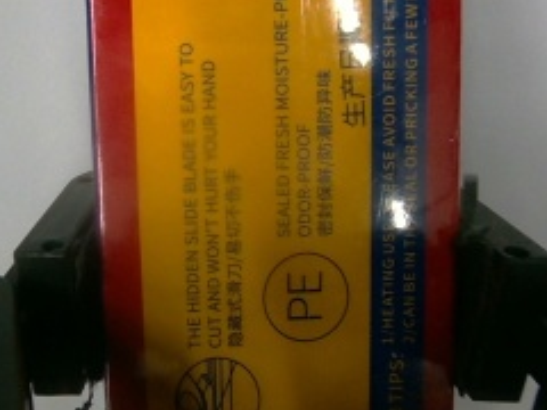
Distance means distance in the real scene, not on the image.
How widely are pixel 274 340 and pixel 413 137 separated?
0.032m

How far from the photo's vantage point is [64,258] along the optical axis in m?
0.063

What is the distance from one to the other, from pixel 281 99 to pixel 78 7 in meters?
0.080

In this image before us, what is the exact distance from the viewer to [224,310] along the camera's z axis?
6.5 centimetres

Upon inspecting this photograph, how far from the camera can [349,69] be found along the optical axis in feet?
0.205

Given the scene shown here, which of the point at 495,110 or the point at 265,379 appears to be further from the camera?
the point at 495,110

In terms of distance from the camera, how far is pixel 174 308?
0.210 ft

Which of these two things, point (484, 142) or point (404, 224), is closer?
point (404, 224)

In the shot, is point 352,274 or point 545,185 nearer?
point 352,274

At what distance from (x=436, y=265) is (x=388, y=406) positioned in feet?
0.067

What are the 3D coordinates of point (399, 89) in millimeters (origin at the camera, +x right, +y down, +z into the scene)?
(16, -15, 64)

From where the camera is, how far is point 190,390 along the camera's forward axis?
66mm

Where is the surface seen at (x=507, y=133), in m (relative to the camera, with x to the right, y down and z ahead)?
(0.058, -0.018, 0.132)

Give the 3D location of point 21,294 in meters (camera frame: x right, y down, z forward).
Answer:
(-0.034, 0.012, 0.064)

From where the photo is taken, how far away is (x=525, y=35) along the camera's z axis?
5.09 inches

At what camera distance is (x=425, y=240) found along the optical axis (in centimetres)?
6.8

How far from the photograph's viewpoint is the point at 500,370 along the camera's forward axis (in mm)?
74

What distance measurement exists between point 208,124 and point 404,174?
0.085 ft

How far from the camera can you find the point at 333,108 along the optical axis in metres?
0.063
